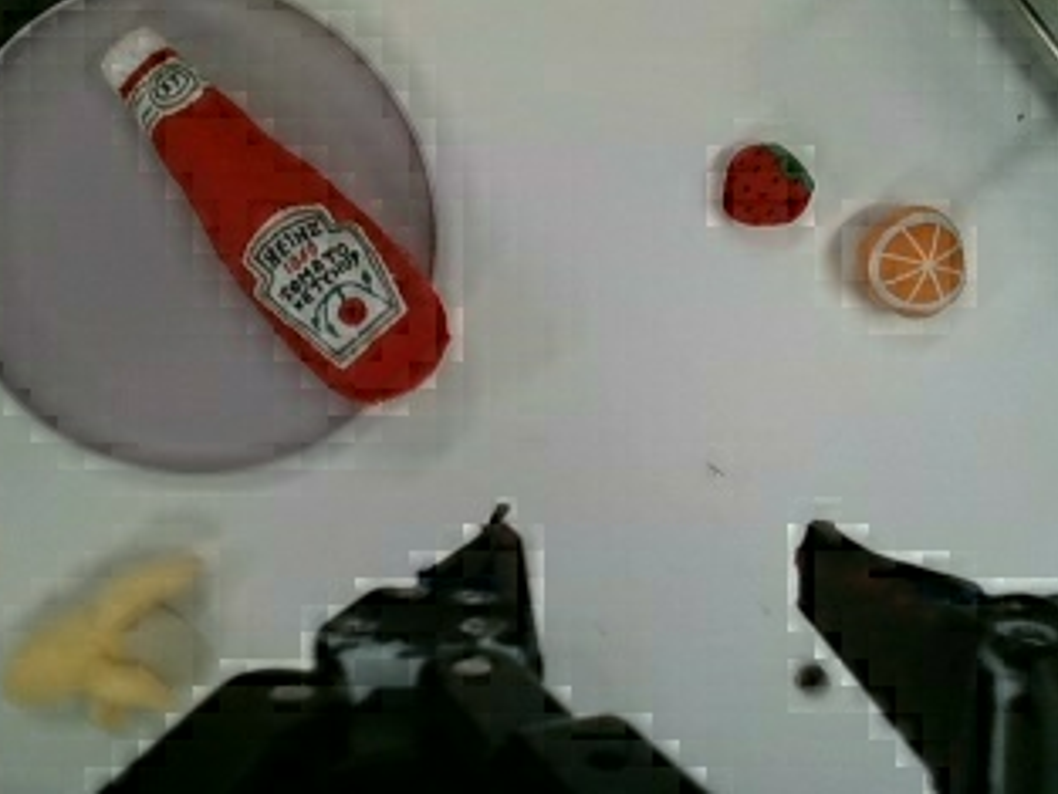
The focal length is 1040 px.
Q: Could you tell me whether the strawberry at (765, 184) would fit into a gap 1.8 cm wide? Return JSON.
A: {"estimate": false}
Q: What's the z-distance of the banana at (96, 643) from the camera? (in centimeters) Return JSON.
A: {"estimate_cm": 51.8}
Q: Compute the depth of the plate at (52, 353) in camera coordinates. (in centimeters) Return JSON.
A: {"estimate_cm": 51.0}
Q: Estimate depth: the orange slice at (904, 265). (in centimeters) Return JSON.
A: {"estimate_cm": 53.2}
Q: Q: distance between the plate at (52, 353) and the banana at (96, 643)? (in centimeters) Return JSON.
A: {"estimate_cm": 14.5}
